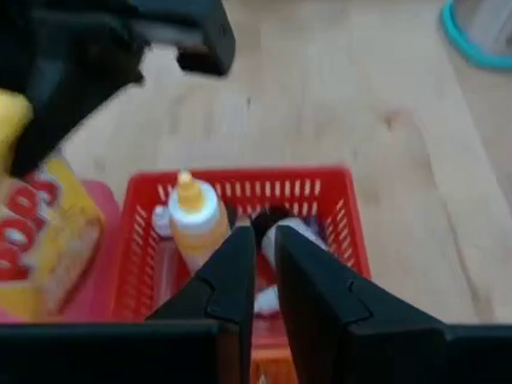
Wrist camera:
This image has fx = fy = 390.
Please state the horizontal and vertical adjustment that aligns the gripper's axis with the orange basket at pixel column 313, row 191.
Move 5.2 cm right and 5.2 cm down.
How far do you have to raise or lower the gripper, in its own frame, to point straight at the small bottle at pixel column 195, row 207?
It's 3.0 cm down in the gripper's frame.
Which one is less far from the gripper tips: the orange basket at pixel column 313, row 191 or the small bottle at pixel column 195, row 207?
Closest is the small bottle.
